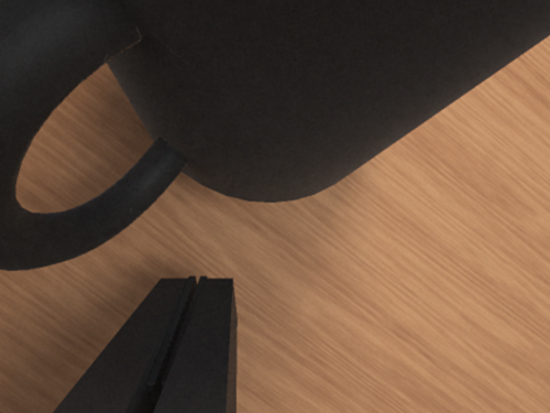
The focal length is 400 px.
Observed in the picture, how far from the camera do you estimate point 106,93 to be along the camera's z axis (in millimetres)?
134

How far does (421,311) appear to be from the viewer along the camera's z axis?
0.449 feet

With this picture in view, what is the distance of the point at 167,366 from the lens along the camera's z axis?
8.0 cm

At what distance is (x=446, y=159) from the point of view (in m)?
0.15

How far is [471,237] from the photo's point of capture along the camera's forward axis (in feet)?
0.47

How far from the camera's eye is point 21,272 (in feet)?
0.41

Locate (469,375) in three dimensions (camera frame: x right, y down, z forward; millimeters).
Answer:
(69, 60, 136)

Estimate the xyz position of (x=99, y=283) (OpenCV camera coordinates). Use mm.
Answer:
(-53, 24, 126)

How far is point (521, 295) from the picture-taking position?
142 mm

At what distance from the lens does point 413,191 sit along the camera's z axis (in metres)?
0.14

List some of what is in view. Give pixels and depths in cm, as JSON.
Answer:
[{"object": "mug", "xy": [221, 72], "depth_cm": 4.7}]
